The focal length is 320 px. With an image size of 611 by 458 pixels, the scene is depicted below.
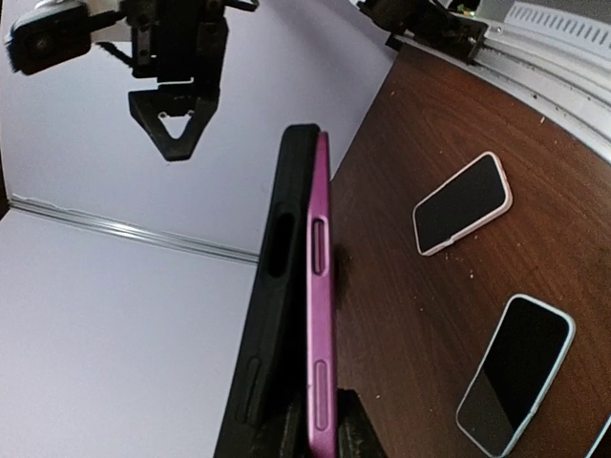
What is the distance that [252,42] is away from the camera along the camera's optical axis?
58.5cm

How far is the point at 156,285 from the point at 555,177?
0.876 m

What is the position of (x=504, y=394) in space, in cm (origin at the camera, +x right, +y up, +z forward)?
(17.5, -14.4, 23.7)

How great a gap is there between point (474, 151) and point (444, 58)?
0.199 meters

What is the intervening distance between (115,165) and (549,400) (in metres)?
0.961

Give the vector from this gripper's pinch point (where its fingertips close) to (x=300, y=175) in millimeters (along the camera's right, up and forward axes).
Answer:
(-5, 73, 5)

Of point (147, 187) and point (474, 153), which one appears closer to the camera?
point (474, 153)

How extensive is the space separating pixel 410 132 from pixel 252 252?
64.7cm

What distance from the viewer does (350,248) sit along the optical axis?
61.6 centimetres

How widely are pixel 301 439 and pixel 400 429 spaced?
0.382m

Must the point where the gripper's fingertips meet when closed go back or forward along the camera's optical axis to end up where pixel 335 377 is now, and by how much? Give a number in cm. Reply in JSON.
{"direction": "back", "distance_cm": 1.7}

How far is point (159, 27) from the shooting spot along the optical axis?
16.1 cm

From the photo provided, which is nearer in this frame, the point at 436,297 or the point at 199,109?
the point at 199,109

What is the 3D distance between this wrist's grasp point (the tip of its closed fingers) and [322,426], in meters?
0.025

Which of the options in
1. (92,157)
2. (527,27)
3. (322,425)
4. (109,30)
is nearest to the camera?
(322,425)

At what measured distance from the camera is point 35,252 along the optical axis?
0.675m

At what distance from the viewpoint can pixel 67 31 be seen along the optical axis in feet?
0.398

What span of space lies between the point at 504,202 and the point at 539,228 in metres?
0.048

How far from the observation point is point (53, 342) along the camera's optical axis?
54.8cm

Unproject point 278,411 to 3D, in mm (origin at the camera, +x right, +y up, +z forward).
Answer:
(-9, -43, 73)

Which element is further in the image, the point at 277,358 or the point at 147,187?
the point at 147,187

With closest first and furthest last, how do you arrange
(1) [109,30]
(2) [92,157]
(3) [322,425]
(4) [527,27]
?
1. (3) [322,425]
2. (1) [109,30]
3. (4) [527,27]
4. (2) [92,157]

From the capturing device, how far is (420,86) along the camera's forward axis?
490mm

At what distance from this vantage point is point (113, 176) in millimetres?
746

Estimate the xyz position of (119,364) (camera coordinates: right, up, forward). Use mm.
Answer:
(-437, -283, 594)

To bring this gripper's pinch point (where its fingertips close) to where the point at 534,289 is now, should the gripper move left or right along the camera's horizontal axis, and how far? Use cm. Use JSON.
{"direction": "right", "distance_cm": 20.4}

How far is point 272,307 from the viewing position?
8.2 cm
